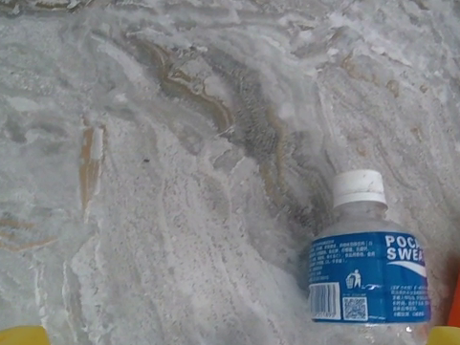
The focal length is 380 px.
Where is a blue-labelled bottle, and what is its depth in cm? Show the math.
Pixel: (370, 306)
Endpoints: (309, 305), (429, 301)
Size in the image = √((429 - 309)² + (305 - 301)²) = 120 px
True size ≈ 6.3 cm
Distance from the camera = focal length · true size / size in the image = 380 · 6.3 / 120 = 19.9 cm
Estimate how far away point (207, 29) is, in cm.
26.3
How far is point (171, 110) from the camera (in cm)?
23.9
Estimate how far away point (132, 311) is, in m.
0.203
